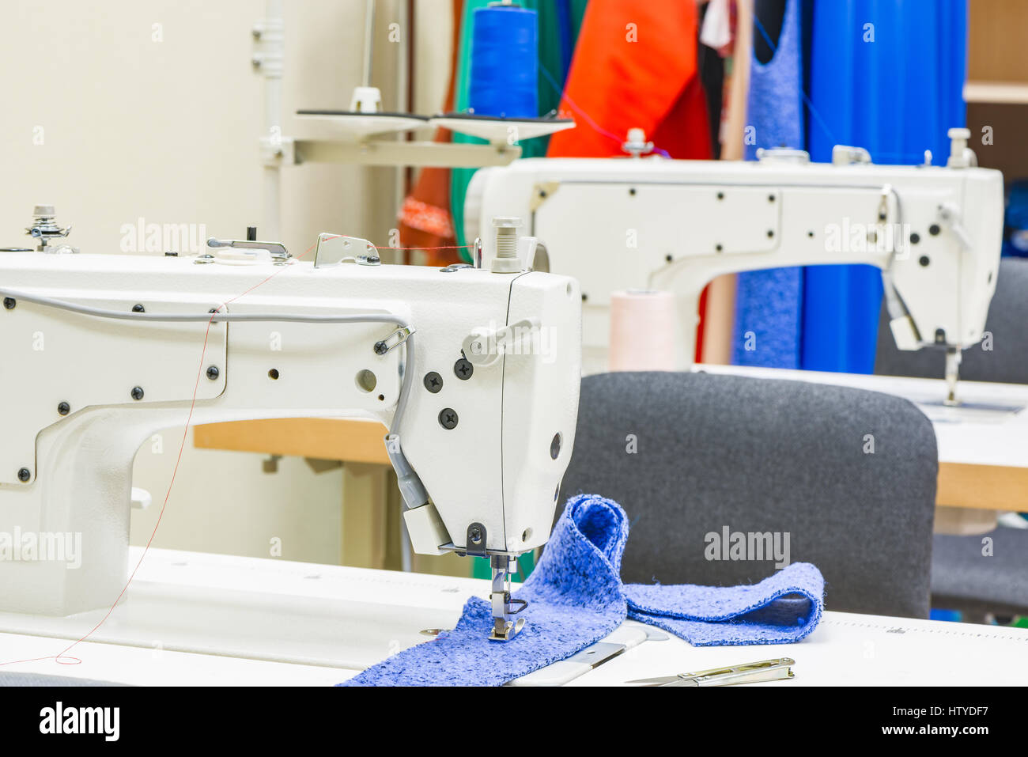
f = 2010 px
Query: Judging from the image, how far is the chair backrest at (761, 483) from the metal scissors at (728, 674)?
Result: Roughly 34 centimetres.
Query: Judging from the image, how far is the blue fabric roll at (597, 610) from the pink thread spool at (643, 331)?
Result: Roughly 63 centimetres.
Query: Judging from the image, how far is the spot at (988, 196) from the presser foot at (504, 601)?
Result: Roughly 82 centimetres.
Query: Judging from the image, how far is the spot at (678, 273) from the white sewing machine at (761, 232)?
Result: Roughly 10 centimetres.
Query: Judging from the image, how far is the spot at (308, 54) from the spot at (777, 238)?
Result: Roughly 86 centimetres.
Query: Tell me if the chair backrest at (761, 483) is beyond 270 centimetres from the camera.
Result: No
